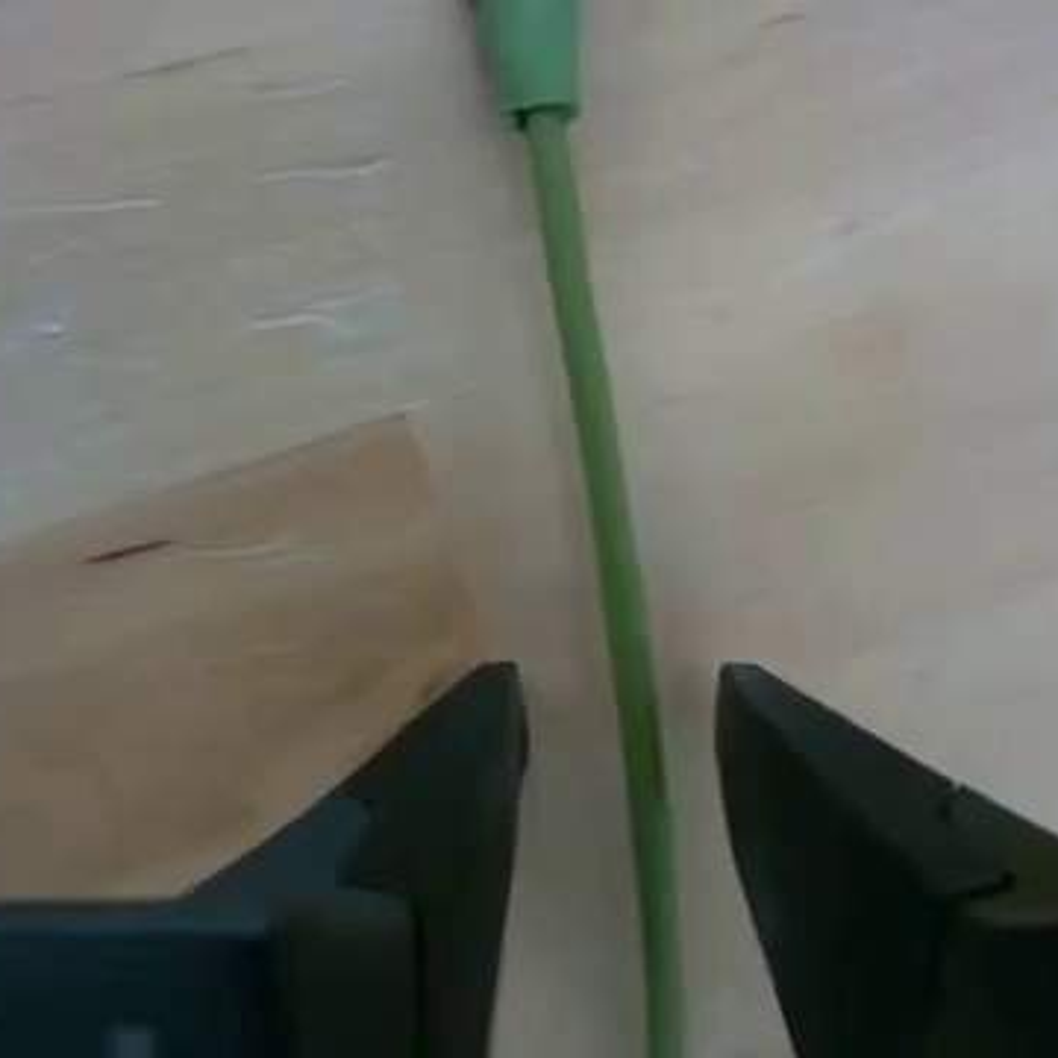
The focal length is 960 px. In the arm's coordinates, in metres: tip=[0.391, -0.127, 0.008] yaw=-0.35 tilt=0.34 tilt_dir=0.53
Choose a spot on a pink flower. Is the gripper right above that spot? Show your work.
Pink flower: pixel (603, 530)
Where the gripper would land: (619, 704)
Error right in the image ≈ -0.003 m
Error up in the image ≈ 0.020 m
Image right, in the arm's axes = (cos(yaw), sin(yaw)) = (cos(-0.35), sin(-0.35)) = (0.939, -0.343)
Image up, in the arm's axes = (-sin(yaw), cos(yaw)) = (0.343, 0.939)
Move = error right × image right + error up × image up = -0.003 × (0.939, -0.343) + 0.020 × (0.343, 0.939) = (0.004, 0.020) m
Goal = tip + move = (0.391, -0.127) + (0.004, 0.020) = (0.395, -0.107) m
Distance to move = √(0.004² + 0.020²) = 0.02040 m
Lined up (within 0.02 m)? 0.02040 ≥ 0.02, so no
